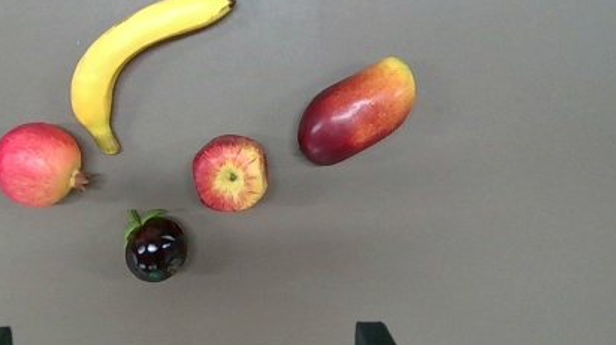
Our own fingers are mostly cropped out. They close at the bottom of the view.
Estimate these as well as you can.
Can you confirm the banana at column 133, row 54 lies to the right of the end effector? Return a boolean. False
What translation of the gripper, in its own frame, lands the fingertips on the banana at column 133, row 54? 7.4cm to the left, then 8.8cm up, then 37.9cm forward
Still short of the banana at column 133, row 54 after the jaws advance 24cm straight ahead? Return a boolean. True
